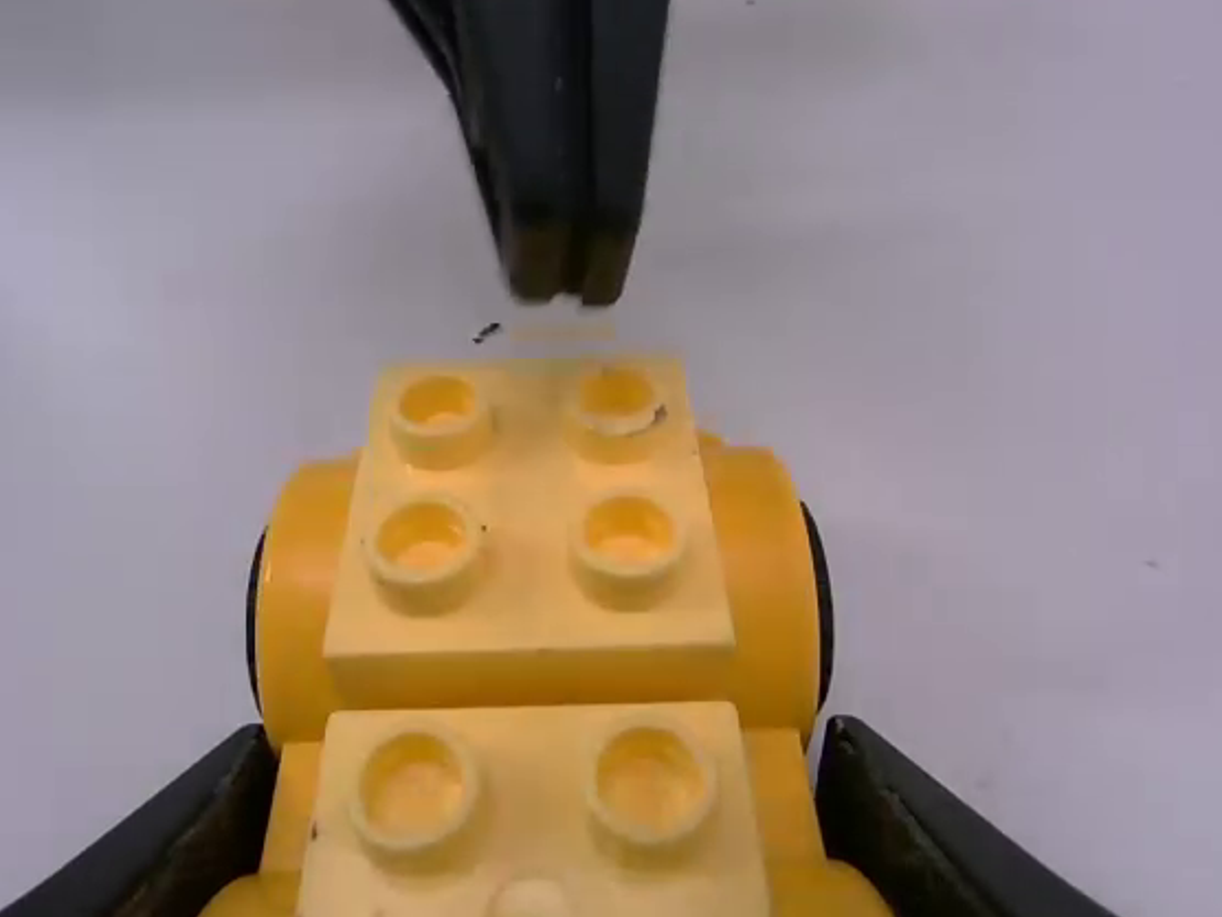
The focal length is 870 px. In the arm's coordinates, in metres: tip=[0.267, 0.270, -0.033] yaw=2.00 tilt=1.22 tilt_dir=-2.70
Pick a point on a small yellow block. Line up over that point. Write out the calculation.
Small yellow block: pixel (517, 841)
Spot straight below the gripper: (554, 772)
Gap right in the picture ~ -0.002 m
Gap up in the picture ~ -0.018 m
Picture right, in the arm's axes = (cos(yaw), sin(yaw)) = (cos(2.00), sin(2.00)) = (-0.416, 0.909)
Picture up, in the arm's axes = (-sin(yaw), cos(yaw)) = (-0.909, -0.416)
Move = gap right * picture right + gap up * picture up = -0.002 * (-0.416, 0.909) + (-0.018) * (-0.909, -0.416) = (0.017, 0.006) m
Target = tip + move = (0.267, 0.270) + (0.017, 0.006) = (0.284, 0.276) m
Length of the move = sqrt(0.017**2 + 0.006**2) = 0.018 m
Lined up before moving (within 0.02 m)? 0.018 < 0.02, so yes
